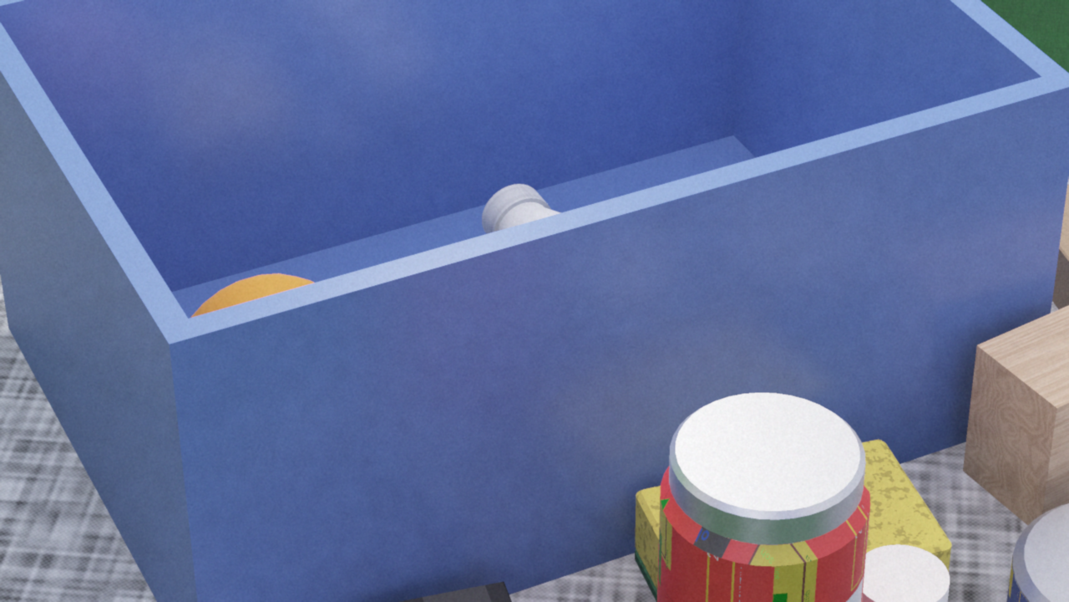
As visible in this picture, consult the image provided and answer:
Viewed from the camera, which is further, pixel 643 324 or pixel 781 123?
pixel 781 123

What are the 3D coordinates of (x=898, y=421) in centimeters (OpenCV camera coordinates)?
(15.2, 5.0, 113.4)

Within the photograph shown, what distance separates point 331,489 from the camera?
1012 mm

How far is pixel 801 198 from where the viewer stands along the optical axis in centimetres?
103.8

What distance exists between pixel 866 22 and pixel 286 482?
36.0 centimetres

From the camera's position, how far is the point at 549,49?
1.27m

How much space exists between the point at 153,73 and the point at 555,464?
266mm

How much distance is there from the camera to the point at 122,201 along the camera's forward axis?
1.21m

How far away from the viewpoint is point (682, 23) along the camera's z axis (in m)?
1.29

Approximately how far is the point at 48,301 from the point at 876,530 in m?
0.35

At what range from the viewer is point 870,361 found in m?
1.11

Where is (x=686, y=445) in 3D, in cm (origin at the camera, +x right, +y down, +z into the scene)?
(5.2, 4.9, 92.1)

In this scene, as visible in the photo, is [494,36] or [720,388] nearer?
[720,388]

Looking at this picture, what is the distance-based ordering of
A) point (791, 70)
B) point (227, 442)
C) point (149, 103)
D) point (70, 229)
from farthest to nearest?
point (791, 70) → point (149, 103) → point (70, 229) → point (227, 442)

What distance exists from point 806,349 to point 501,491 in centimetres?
13.7

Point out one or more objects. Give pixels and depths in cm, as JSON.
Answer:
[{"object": "jar", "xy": [763, 505], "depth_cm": 89.6}]

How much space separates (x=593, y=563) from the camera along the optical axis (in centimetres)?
109.8

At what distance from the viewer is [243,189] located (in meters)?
1.23
